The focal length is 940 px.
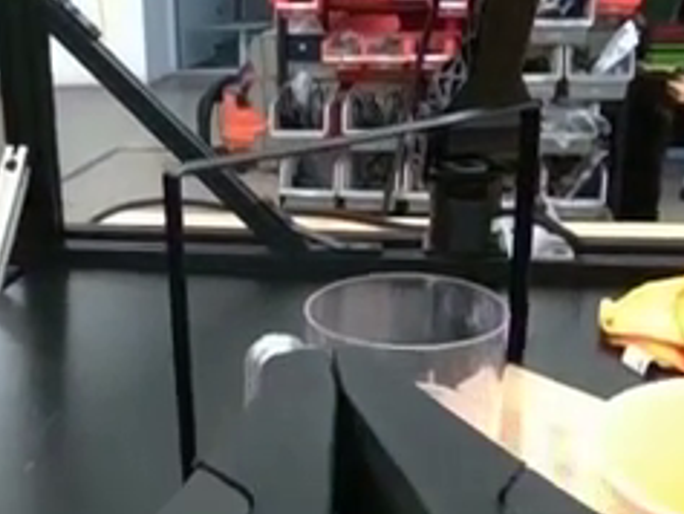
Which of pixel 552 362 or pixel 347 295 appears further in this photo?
pixel 552 362

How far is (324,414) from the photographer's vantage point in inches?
3.38

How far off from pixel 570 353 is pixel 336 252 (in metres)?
0.216

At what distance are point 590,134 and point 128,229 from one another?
5.888 feet

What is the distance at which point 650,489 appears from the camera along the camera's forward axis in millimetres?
238

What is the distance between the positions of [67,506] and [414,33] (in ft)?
6.624

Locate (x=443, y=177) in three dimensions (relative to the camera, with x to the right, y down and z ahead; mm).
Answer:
(76, -63, 741)

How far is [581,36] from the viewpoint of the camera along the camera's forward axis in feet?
7.477

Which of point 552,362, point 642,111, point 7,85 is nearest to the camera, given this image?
point 552,362

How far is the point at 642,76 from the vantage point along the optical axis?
256.3 cm

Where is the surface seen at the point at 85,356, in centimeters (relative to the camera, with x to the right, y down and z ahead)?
(-17.0, 6.5, 60.0)

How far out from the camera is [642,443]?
24.3 cm

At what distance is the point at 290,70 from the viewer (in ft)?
7.699

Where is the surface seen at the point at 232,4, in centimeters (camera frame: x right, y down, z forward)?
(-59.0, -133.7, 485.3)

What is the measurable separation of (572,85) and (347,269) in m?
1.685

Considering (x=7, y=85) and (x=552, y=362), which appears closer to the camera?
(x=552, y=362)

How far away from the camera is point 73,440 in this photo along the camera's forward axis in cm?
49.7

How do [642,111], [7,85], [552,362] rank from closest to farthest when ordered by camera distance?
[552,362] → [7,85] → [642,111]

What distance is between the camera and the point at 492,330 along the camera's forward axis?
13.08 inches

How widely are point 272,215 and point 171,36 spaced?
434.2 cm

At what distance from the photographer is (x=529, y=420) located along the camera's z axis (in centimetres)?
43.9

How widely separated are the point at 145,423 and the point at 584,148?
2061 mm

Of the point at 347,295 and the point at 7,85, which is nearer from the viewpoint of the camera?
the point at 347,295
